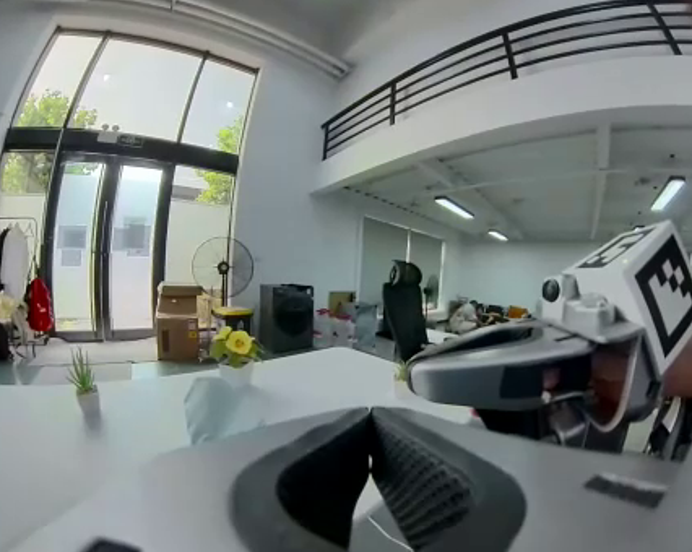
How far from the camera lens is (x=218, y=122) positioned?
3.14m

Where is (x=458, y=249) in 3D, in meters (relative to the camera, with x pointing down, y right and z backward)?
(-0.779, 3.152, -6.399)

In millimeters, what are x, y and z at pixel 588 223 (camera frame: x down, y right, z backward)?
(-1175, 4984, -3643)

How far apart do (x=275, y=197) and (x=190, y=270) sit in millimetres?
1600

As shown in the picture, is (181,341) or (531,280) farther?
(531,280)

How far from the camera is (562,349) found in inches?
3.88

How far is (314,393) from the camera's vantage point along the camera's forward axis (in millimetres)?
565

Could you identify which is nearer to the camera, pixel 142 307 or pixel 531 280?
pixel 142 307

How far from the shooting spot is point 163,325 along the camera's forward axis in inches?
90.98

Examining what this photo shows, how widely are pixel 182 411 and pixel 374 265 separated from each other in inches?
182.43

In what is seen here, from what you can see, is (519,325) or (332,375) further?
(332,375)

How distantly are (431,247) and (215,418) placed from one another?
6.21m

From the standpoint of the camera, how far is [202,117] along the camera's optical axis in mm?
2985

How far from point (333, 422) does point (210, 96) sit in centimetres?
449.3

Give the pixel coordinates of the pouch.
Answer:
(223, 403)

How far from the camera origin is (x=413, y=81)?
2.44 meters

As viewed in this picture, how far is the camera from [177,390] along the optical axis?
1.641ft

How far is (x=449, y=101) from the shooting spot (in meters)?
2.02
